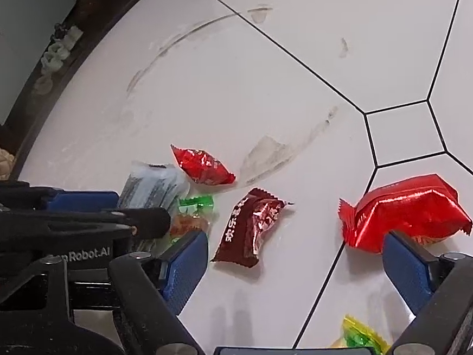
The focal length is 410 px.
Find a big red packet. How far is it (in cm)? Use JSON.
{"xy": [404, 209], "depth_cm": 18.9}
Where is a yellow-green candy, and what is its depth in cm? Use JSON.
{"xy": [361, 334], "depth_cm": 17.7}
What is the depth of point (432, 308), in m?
0.071
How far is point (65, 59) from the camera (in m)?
2.025
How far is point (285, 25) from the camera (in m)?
0.366
